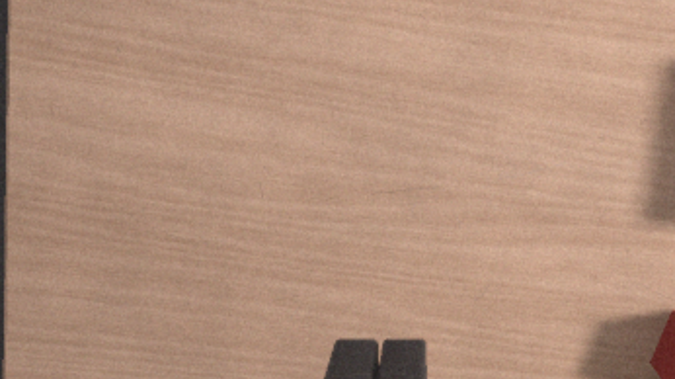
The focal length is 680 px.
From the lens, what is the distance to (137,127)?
21.9 centimetres

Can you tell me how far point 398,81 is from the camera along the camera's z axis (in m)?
0.21

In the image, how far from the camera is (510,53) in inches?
7.90

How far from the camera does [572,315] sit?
21.5 centimetres

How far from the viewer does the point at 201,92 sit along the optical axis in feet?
0.70

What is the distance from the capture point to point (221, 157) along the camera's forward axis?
21.8cm

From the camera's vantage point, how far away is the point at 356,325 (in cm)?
22.4

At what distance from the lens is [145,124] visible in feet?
0.72

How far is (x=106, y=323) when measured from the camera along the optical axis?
9.21 inches
